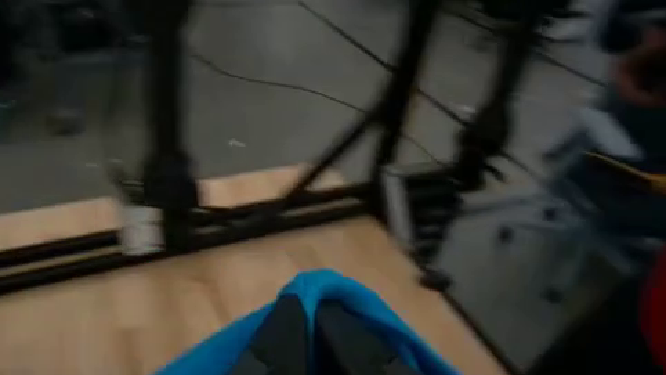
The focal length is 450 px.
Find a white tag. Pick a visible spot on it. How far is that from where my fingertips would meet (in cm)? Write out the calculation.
Where the fingertips would meet: at (321, 320), depth ≈ 11.0 cm
White tag: at (140, 238), depth ≈ 71.1 cm
Forward = object depth − fingertip depth = 71.1 − 11.0 = 60.1 cm
Right of the fingertips ≈ -23.2 cm
Down from the fingertips ≈ -2.5 cm
Straight-line distance = √(forward² + right² + down²) = √(60.1² + (-23.2)² + (-2.5)²) = 64.5 cm
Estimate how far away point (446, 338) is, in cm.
64.6
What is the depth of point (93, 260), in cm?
68.6
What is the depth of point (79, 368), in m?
0.563
